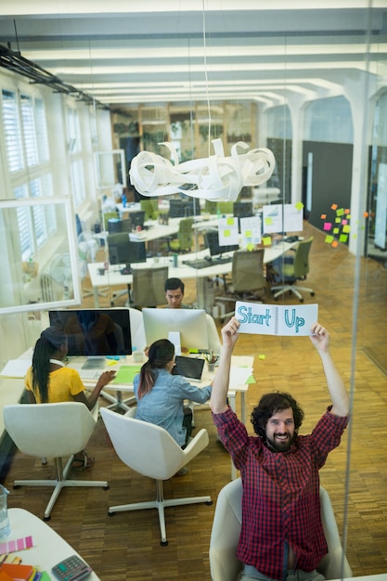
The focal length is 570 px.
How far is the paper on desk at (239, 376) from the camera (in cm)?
396.7
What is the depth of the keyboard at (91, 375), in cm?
414.1
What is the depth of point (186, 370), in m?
4.035
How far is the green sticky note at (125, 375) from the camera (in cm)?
409.8
